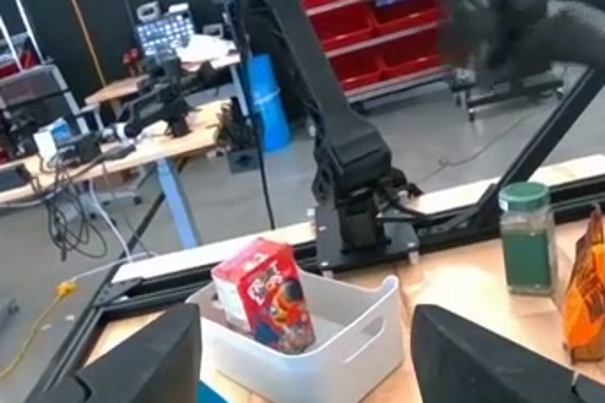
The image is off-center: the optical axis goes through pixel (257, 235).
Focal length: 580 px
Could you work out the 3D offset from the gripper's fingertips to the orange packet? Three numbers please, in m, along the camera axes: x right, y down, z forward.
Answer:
[0.247, 0.030, 0.339]
